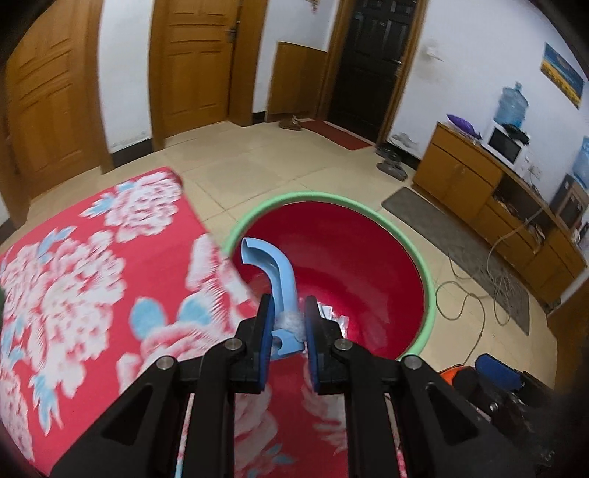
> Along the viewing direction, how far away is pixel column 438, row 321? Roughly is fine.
Roughly 81 cm.
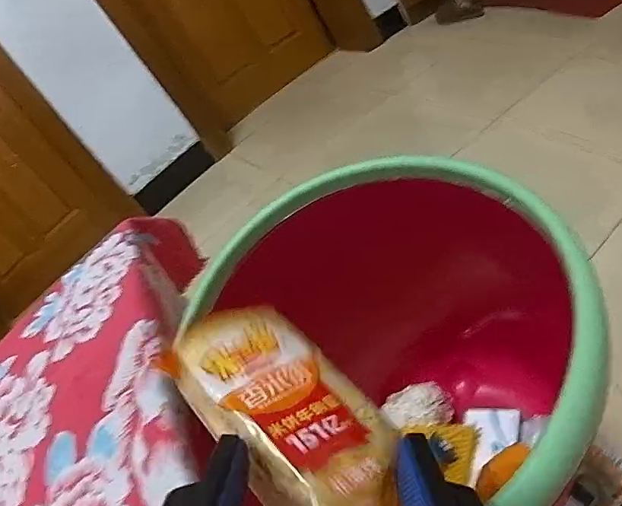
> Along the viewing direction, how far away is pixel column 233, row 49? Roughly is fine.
Roughly 201 cm.
